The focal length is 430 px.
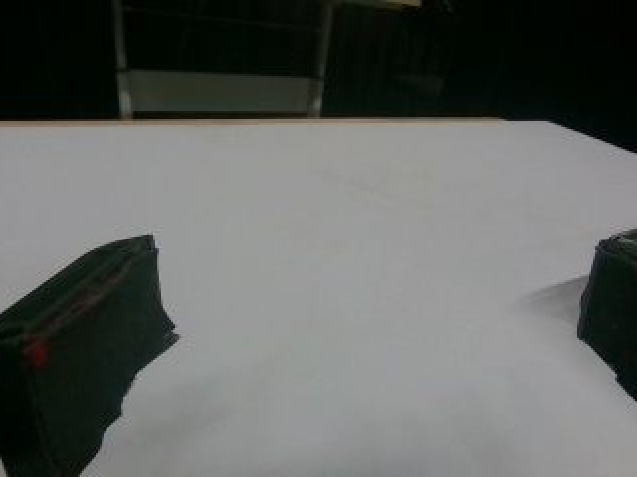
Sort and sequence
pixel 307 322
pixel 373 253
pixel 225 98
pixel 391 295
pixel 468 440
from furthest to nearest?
pixel 225 98 → pixel 373 253 → pixel 391 295 → pixel 307 322 → pixel 468 440

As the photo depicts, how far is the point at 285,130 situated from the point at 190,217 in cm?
19.6

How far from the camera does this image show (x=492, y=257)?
0.867ft

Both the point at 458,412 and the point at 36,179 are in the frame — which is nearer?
the point at 458,412

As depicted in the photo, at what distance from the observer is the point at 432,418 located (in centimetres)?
15.7

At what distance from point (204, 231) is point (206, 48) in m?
1.735

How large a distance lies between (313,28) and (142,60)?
69.8 cm

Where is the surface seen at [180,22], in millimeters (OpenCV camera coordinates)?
(-535, -836, 1679)

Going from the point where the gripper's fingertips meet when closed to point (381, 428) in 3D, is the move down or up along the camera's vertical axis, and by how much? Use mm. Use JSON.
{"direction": "down", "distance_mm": 60}

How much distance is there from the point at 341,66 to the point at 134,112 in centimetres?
92.2

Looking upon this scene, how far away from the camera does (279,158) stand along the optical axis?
361 millimetres

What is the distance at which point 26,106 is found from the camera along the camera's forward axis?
1553 mm

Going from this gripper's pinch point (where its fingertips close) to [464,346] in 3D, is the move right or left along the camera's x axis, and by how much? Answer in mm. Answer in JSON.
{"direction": "right", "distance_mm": 53}

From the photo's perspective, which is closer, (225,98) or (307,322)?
(307,322)

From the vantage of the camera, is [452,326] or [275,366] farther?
[452,326]

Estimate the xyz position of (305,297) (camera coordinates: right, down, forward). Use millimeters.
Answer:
(-6, 28, 209)

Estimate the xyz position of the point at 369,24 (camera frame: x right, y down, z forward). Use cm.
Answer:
(22.4, -94.2, 189.1)

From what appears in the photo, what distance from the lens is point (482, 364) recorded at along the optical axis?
0.603 feet

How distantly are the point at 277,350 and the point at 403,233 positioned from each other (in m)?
0.131

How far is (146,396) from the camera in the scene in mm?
151

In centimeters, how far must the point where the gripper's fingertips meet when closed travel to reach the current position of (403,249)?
15.2

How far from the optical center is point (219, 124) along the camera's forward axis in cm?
42.0

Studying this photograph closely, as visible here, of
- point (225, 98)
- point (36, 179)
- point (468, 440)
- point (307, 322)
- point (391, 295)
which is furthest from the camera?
point (225, 98)

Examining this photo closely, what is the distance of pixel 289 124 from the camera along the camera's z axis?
44.4cm

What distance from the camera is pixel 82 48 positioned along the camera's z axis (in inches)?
62.35

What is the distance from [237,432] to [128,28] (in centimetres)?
181.3

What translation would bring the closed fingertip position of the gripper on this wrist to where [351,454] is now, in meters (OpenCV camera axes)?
(-0.002, 0.064, 0.029)
